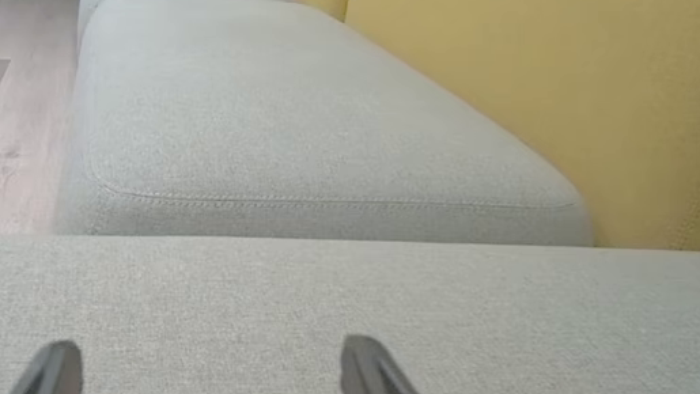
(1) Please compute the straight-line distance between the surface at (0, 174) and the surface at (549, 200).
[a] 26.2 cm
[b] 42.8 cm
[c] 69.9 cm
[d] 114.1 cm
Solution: [d]
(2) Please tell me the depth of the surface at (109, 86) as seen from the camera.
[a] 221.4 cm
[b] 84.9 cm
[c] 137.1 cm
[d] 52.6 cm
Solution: [b]
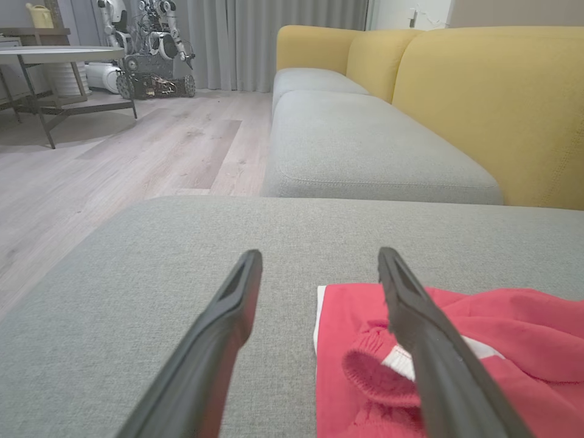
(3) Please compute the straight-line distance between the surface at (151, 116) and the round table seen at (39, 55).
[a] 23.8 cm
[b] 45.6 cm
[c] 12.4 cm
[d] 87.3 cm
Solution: [d]
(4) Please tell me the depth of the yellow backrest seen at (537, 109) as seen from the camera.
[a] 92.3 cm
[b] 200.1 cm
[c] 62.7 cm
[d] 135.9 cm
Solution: [c]
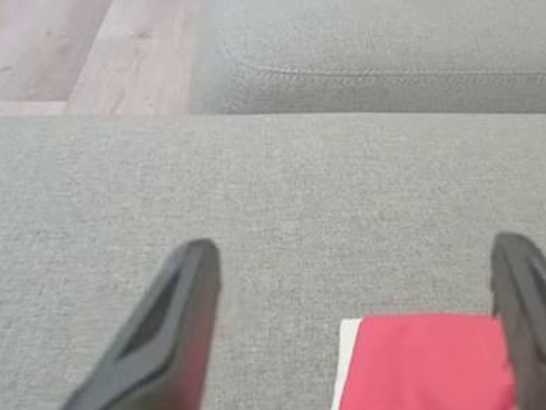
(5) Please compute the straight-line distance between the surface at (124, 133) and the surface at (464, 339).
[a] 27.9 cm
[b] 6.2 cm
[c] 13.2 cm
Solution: [a]
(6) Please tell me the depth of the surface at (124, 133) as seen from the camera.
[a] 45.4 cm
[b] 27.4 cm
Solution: [a]
